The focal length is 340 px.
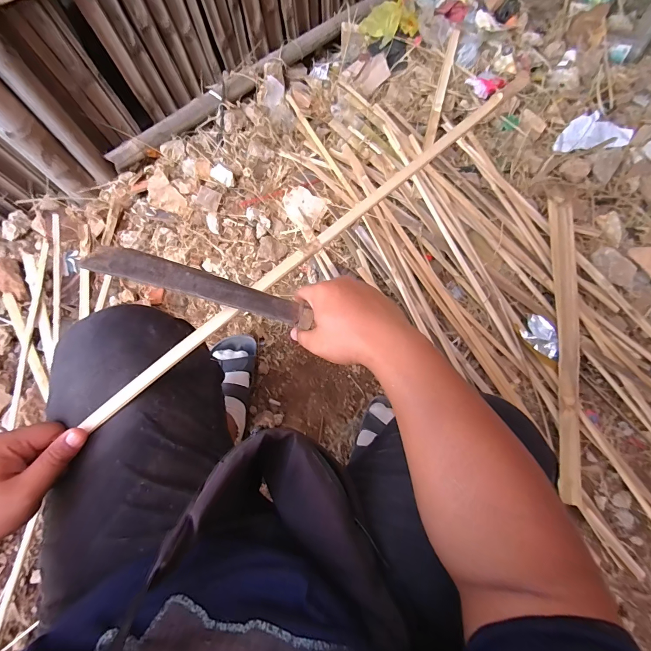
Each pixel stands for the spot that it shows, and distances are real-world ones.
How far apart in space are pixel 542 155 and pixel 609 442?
0.699 metres

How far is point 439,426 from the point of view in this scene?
27.3cm

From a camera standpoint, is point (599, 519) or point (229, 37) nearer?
point (599, 519)

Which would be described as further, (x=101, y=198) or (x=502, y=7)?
(x=502, y=7)

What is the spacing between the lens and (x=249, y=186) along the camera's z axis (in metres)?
0.852

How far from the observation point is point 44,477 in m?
0.292

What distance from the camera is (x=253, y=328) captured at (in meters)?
0.806

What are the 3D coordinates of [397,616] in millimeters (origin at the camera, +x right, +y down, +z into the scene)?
(62, 253, 295)

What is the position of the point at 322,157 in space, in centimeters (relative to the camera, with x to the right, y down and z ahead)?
(-0.7, -43.7, 88.3)

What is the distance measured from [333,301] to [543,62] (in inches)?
43.43

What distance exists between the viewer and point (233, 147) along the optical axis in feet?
2.806

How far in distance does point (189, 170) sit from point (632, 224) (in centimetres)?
108.8

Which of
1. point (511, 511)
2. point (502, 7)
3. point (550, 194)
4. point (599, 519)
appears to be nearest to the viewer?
point (511, 511)

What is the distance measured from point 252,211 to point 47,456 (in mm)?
673

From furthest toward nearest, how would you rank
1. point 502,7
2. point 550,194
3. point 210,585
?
point 502,7 > point 550,194 > point 210,585

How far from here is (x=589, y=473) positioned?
2.353ft

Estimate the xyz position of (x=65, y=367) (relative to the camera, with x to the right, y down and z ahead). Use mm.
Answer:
(-250, 40, 327)

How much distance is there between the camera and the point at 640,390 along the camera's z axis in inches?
27.98

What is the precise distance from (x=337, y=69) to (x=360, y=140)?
30.5cm

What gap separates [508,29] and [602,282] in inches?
30.21

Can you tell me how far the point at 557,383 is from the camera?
27.43 inches

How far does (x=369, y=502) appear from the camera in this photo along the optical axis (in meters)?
0.358

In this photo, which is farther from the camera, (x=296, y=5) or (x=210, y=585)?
(x=296, y=5)
